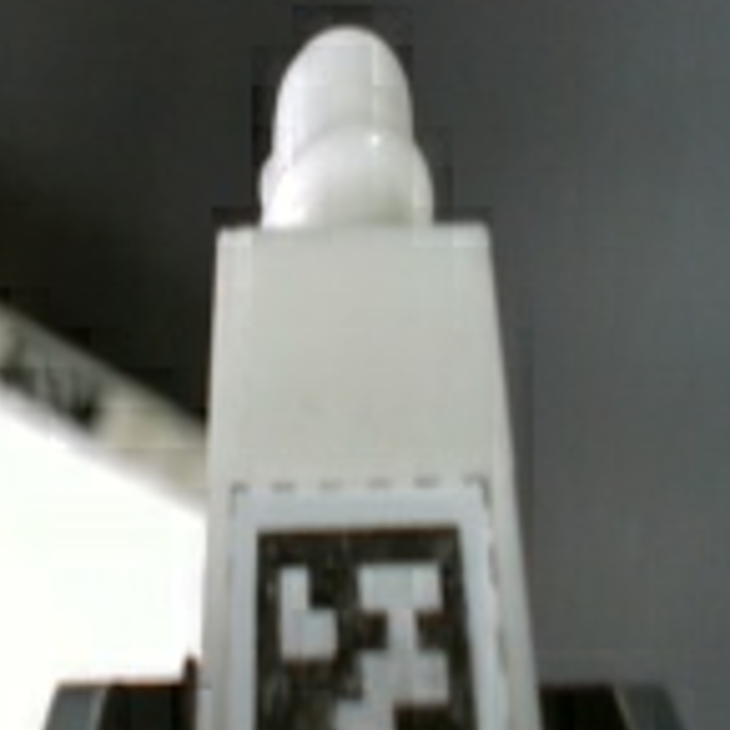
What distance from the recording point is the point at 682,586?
20.6 centimetres

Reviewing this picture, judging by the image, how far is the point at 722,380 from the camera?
0.204 meters

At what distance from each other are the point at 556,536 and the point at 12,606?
132 millimetres

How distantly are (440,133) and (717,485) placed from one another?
3.35 inches

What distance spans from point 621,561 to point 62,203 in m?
0.144

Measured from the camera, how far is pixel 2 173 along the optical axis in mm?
178

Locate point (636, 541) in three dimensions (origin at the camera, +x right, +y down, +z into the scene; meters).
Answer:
(0.067, 0.024, 0.204)

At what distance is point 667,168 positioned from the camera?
198 mm

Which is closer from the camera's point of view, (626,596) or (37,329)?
(37,329)

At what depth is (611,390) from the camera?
0.201 meters

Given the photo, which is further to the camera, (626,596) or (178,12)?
(626,596)

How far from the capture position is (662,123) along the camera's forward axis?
197 mm

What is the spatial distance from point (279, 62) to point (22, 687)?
10.4cm

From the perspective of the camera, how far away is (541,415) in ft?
0.656

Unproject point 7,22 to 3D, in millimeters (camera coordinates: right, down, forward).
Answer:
(-82, -44, 176)

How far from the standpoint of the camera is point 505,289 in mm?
196
